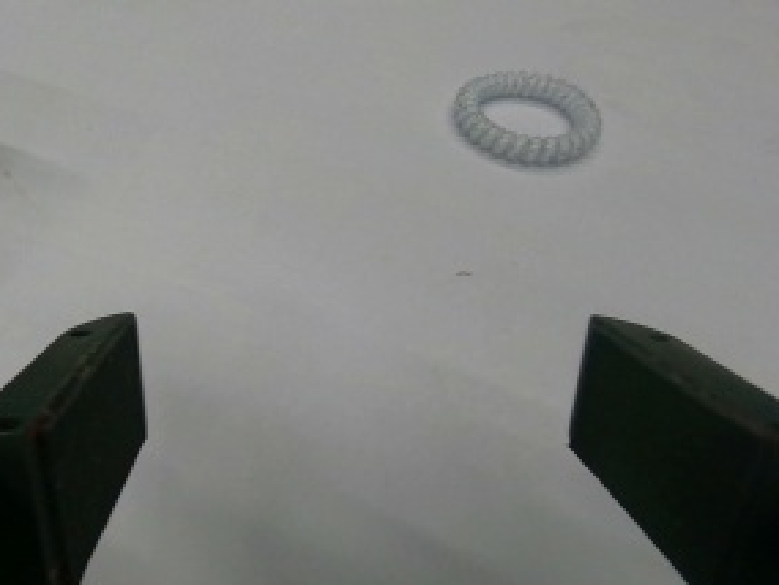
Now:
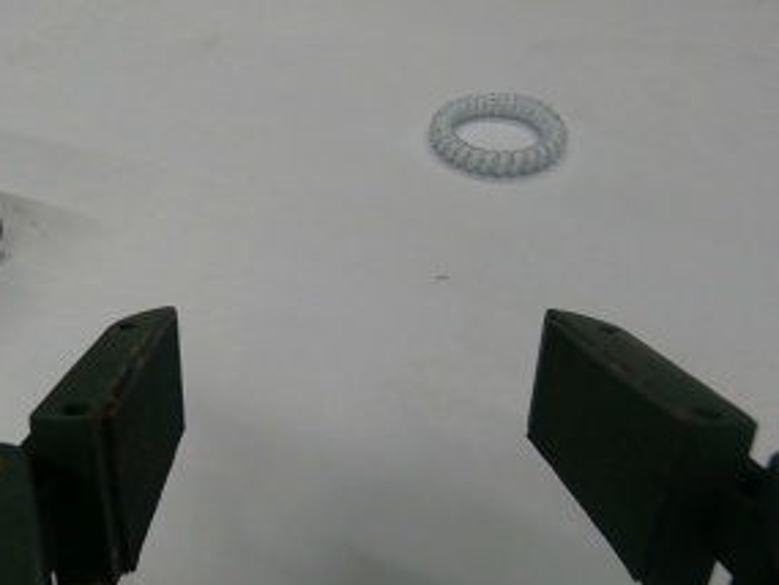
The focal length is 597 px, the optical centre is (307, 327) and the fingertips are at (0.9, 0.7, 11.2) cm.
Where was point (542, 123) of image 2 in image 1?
[575, 110]
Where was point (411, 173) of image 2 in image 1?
[432, 153]
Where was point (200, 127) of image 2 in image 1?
[201, 80]
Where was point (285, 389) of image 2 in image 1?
[286, 387]
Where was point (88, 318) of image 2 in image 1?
[65, 290]
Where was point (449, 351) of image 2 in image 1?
[473, 353]
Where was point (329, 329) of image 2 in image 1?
[338, 321]
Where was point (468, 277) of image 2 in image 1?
[494, 273]
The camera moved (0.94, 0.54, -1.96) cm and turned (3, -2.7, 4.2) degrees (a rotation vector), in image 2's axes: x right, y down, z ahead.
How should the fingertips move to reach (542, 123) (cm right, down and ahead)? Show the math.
Match in image 1: (575, 110)
Lens distortion: small
With the camera's turn undone = (575, 110) rotated by (-3, 2.7, -4.2) degrees = (588, 120)
Shift in x = 588 − 542 = 46 px
Pixels from centre = 588 − 307 = 281 px
Depth = (focal length × move right − pixels from centre × move ahead) / shift = (597 × 0.94 − 281 × (-1.96)) / 46 = (561.18 − (-550.76)) / 46 = 1111.94 / 46 = 24.2 cm
Right of the camera = (x − centre x) × depth / focal length = (542 − 307) × 24.2 / 597 = 9.5 cm
Down from the camera = (y − centre y) × depth / focal length = (123 − 327) × 24.2 / 597 = -8.3 cm
From the fingertips = (right, down, depth) − fingertips = (9.5, -8.3, 24.2) − (0.9, 0.7, 11.2) = (8.6, -9.0, 13.0) cm
Between the fingers? no
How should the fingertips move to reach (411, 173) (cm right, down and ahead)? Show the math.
Match in image 1: (432, 153)
Lens distortion: small
With the camera's turn undone = (432, 153) rotated by (-3, 2.7, -4.2) degrees = (448, 175)
Shift in x = 448 − 411 = 37 px
Pixels from centre = 448 − 307 = 141 px
Depth = (focal length × move right − pixels from centre × move ahead) / shift = (597 × 0.94 − 141 × (-1.96)) / 37 = (561.18 − (-276.36)) / 37 = 837.54 / 37 = 22.6 cm
Right of the camera = (x − centre x) × depth / focal length = (411 − 307) × 22.6 / 597 = 3.9 cm
Down from the camera = (y − centre y) × depth / focal length = (173 − 327) × 22.6 / 597 = -5.8 cm
From the fingertips = (right, down, depth) − fingertips = (3.9, -5.8, 22.6) − (0.9, 0.7, 11.2) = (3.0, -6.5, 11.4) cm
Between the fingers? no
